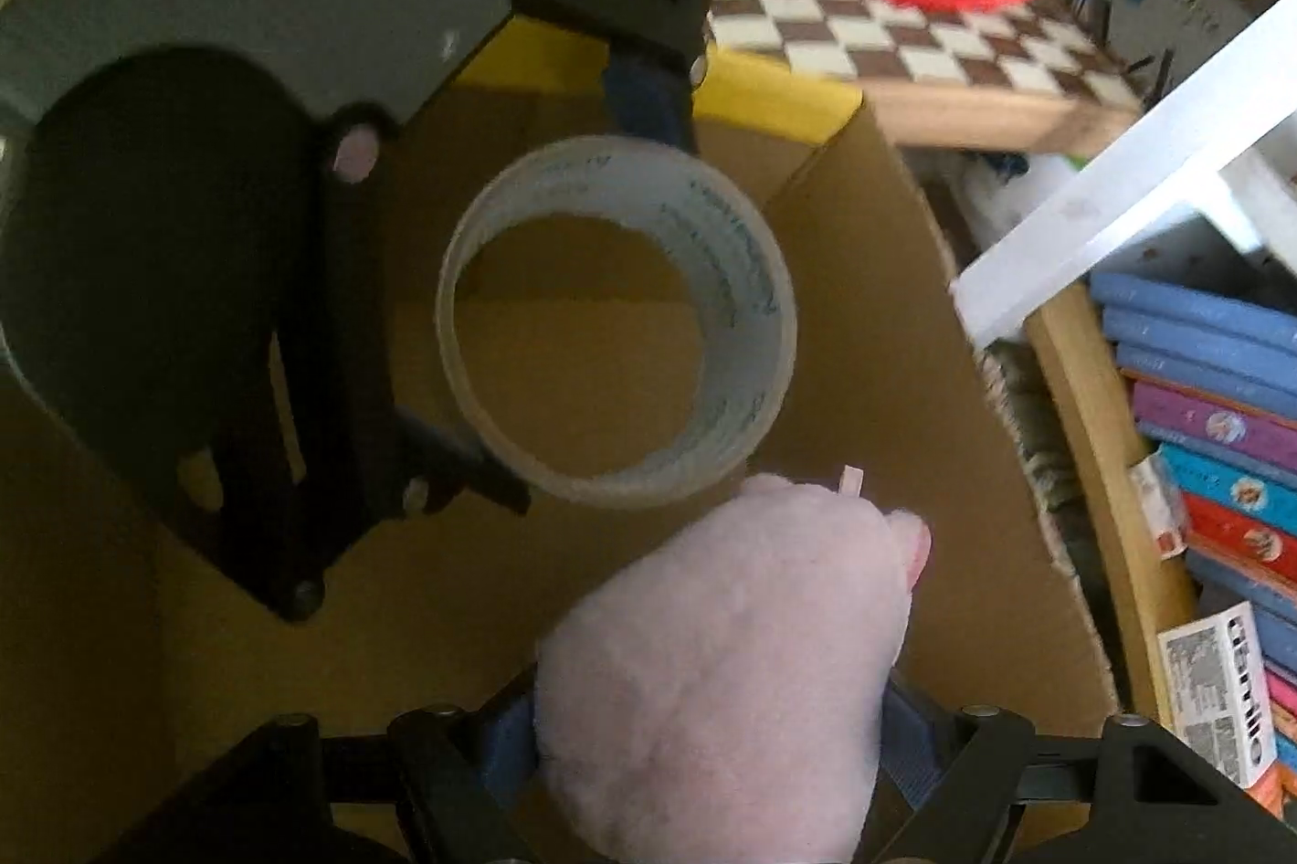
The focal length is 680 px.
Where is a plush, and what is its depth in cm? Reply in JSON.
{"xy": [708, 692], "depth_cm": 10.9}
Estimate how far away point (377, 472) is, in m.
0.102
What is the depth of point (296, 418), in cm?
9.4
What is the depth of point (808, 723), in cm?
10.9
